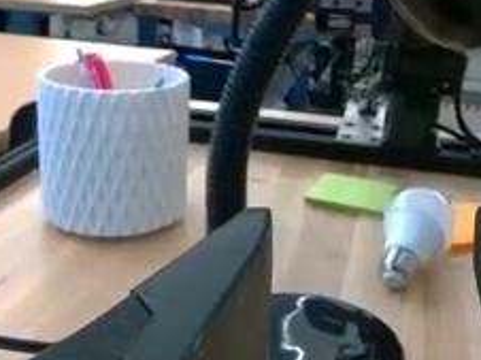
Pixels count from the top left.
**What's the distance from my viewpoint to the green note?**
Close to 65.4 cm.

**5 cm wide hole, the white ribbed cup pass or not
(yes/no)**
No.

